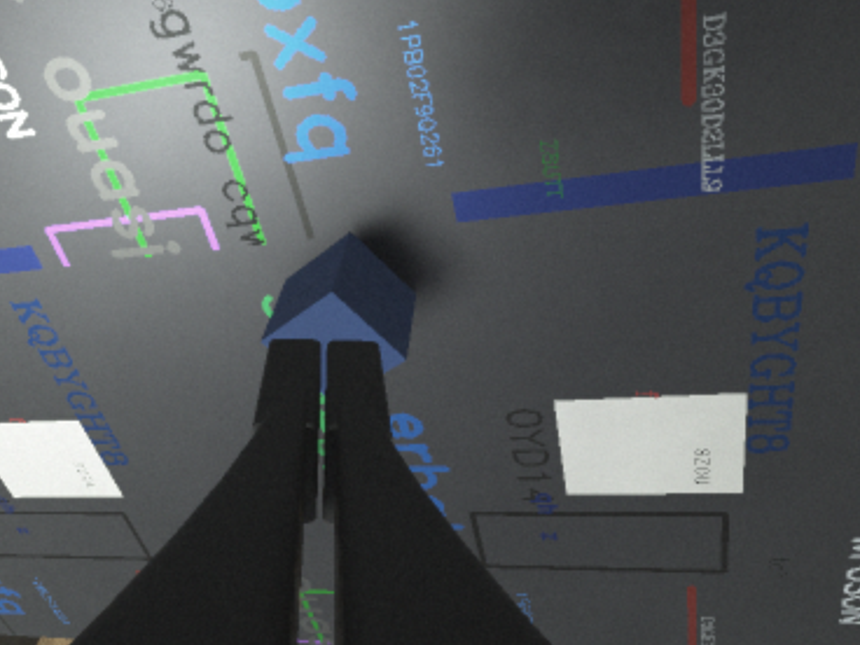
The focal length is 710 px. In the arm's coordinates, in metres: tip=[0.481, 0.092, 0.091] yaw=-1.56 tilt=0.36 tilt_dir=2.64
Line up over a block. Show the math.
Block: at (347, 304)
Where the gripper would land: (381, 173)
Offset right in the image ~ -0.003 m
Offset up in the image ~ -0.027 m
Image right, in the arm's axes = (cos(yaw), sin(yaw)) = (cos(-1.56), sin(-1.56)) = (0.011, -1.000)
Image up, in the arm's axes = (-sin(yaw), cos(yaw)) = (1.000, 0.011)
Move = offset right * image right + offset up * image up = -0.003 * (0.011, -1.000) + (-0.027) * (1.000, 0.011) = (-0.027, 0.003) m
New position = tip + move = (0.481, 0.092) + (-0.027, 0.003) = (0.454, 0.095) m
Length of the move = sqrt((-0.027)**2 + 0.003**2) = 0.027 m
Lined up already (within 0.02 m)? 0.027 >= 0.02, so no
